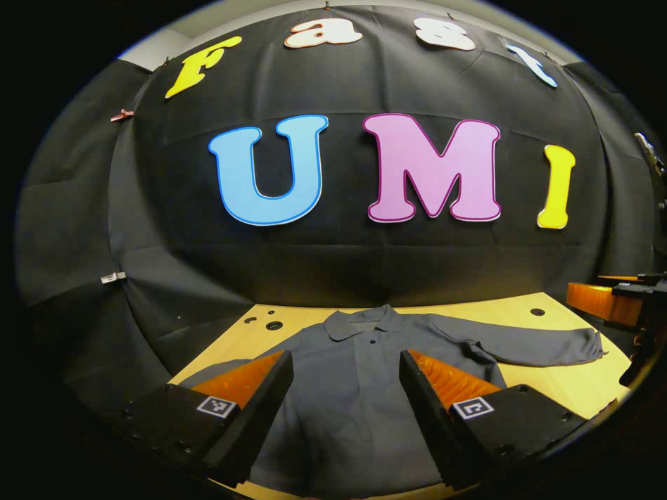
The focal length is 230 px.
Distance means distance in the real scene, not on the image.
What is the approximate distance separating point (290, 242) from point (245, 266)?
0.639 ft

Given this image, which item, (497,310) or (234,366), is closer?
(234,366)

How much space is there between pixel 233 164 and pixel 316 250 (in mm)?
361

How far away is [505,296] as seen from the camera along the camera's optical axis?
1.817 feet

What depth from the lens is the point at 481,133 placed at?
400mm

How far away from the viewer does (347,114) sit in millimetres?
450

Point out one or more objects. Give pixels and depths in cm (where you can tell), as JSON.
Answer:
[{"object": "grey long-sleeved polo shirt", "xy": [355, 389], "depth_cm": 35.1}, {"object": "wooden table", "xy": [559, 382]}]

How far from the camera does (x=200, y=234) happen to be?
25.11 inches

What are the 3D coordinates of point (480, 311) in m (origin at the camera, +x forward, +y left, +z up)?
(0.543, -0.433, -0.209)

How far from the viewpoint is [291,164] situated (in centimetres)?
51.3

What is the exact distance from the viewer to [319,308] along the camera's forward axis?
728 mm

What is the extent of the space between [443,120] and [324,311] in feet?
2.360

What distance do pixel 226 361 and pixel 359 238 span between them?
0.483 m

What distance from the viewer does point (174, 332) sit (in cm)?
64.9

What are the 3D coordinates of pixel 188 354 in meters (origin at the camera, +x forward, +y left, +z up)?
(0.662, 0.584, -0.461)

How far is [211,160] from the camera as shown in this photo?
1.764 feet

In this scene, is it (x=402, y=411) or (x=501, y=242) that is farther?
(x=501, y=242)
